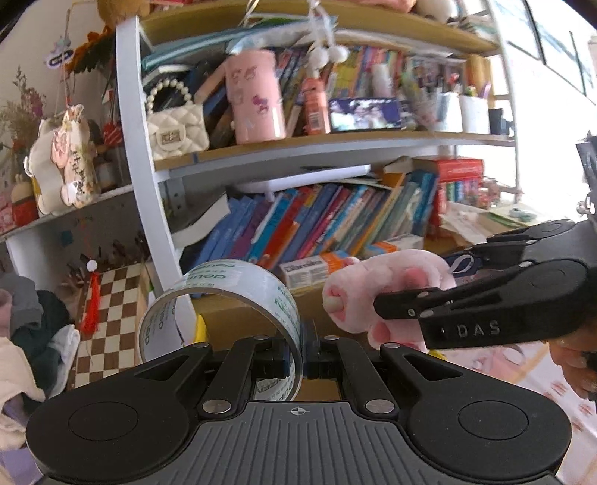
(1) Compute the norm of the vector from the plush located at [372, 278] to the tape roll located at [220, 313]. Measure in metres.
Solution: about 0.25 m
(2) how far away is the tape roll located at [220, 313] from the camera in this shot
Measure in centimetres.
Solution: about 37 cm
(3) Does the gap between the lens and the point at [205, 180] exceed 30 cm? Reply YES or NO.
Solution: YES
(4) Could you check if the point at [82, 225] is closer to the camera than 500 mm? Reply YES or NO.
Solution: NO
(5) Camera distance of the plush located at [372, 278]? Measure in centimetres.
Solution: about 19 cm
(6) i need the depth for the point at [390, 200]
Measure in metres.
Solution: about 0.62 m
